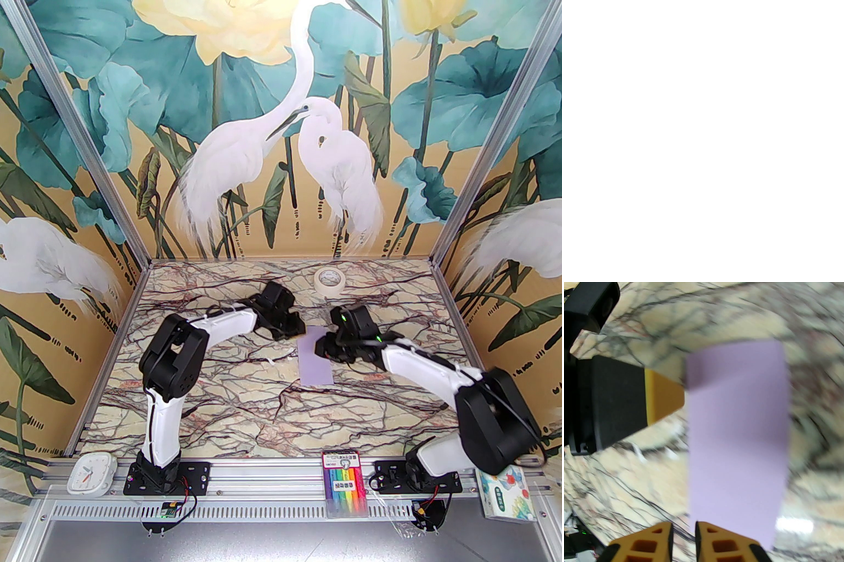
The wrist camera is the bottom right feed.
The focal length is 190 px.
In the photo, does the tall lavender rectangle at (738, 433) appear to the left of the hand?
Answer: nope
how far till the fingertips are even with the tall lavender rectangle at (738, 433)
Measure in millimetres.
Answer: 81 mm
